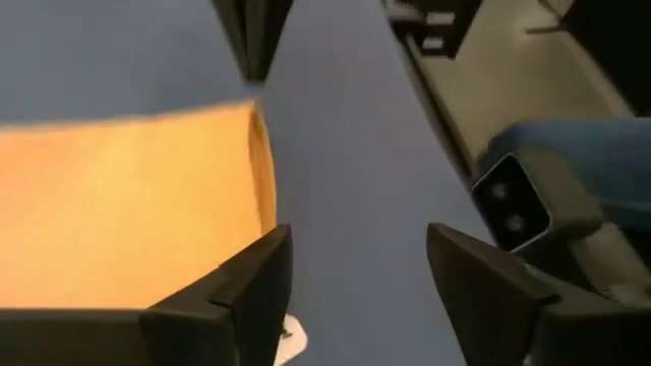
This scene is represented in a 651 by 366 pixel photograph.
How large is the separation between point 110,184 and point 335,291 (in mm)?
135

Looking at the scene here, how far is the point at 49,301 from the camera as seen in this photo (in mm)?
146

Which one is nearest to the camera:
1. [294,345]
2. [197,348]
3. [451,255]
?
[197,348]

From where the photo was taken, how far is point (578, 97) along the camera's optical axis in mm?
1595

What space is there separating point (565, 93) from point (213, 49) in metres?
1.871

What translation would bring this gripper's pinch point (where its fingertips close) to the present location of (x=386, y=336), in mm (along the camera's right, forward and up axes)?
(17, 44, -51)

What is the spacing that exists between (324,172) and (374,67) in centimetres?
10.9

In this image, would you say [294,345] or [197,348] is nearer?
[197,348]

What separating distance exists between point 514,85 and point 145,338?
1870mm

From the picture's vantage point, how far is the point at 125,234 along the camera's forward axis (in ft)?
0.544

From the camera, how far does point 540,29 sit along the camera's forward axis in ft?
6.216

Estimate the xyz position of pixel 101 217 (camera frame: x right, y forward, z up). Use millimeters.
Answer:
(-118, 169, -16)

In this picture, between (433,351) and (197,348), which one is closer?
(197,348)

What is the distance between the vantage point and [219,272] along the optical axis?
2.84 inches

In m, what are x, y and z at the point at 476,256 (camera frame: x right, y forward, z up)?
(0.036, 0.079, -0.017)

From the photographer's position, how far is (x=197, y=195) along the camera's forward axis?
0.594 ft

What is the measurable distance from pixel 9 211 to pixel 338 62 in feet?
0.728

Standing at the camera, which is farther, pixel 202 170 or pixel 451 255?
pixel 202 170

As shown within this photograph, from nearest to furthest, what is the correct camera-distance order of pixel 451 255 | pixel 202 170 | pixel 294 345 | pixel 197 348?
1. pixel 197 348
2. pixel 451 255
3. pixel 294 345
4. pixel 202 170

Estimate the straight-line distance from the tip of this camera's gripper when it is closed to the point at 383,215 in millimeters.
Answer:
81

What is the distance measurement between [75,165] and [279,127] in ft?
0.387

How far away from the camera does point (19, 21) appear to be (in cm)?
24.9

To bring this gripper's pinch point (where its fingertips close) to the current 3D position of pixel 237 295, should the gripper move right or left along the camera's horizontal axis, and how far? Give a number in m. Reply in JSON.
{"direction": "left", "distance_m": 0.027}

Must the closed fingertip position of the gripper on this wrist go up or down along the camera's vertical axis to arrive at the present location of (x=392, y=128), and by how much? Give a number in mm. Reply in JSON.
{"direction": "up", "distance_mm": 58}

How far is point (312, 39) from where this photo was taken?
0.893 feet

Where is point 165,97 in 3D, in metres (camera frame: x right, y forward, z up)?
(-0.111, 0.222, 0.061)

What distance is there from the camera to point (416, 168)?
20.8 cm
